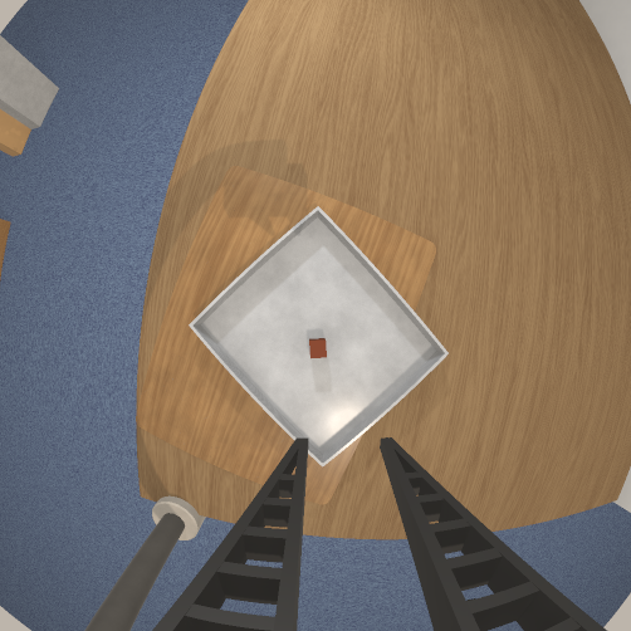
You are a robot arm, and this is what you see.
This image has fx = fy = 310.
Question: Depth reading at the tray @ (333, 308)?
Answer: Approx. 43cm.

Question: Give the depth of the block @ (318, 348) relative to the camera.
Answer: Approx. 40cm.

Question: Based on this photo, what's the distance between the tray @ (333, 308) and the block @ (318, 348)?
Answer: Approx. 6cm.

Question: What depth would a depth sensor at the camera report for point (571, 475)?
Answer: Approx. 44cm.

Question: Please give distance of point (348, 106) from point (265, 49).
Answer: Approx. 22cm.

